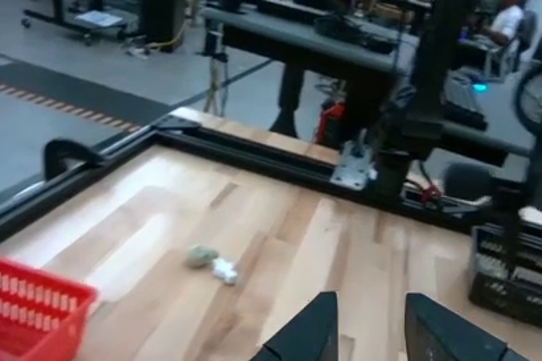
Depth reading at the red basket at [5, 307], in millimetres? Seen from the camera, the red basket lies at a depth of 333 millimeters.
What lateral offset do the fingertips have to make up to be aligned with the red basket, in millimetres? Lining my fingers up with the red basket takes a sideways move of 269 millimeters to the left.
